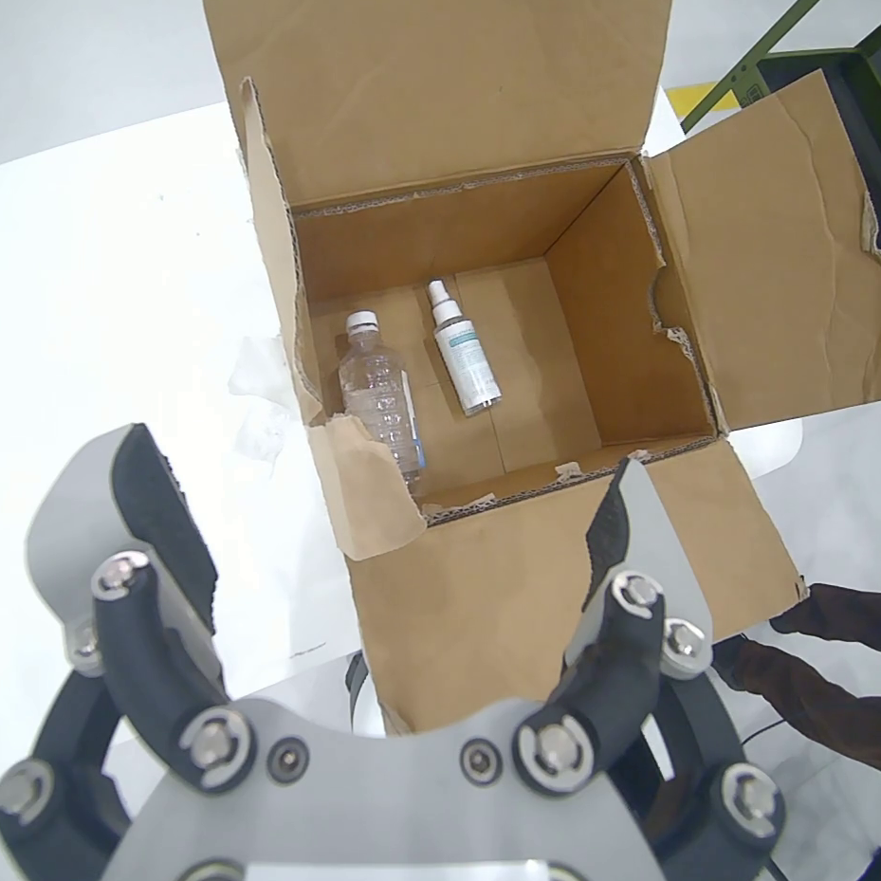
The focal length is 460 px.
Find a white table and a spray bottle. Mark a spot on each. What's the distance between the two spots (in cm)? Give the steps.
White table: pixel (36, 316), depth ≈ 43.3 cm
Spray bottle: pixel (462, 354), depth ≈ 44.4 cm
Offset in the image plane ≈ 42.3 cm
Depth offset = 44.4 - 43.3 = 1.1 cm
Straight-line distance = √(offset in the image plane² + depth offset²) = √(42.3² + 1.1²) = 42.3 cm
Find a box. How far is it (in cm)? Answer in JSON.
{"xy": [614, 298], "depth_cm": 40.8}
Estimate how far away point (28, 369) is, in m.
0.428
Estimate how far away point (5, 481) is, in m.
0.417
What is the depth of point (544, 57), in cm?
28.4
